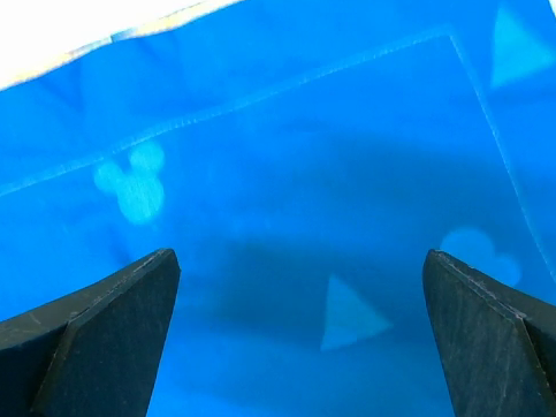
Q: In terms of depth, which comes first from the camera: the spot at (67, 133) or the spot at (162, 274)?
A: the spot at (162, 274)
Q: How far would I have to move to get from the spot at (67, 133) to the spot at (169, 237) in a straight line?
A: around 2.4 in
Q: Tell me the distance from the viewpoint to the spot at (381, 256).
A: around 7.6 in
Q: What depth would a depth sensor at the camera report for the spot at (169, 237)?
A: around 7.6 in
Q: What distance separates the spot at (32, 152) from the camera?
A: around 7.6 in
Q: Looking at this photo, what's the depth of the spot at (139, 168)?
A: around 7.6 in
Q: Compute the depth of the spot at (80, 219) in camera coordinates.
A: around 7.6 in
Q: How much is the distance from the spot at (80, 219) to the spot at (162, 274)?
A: around 3.0 in
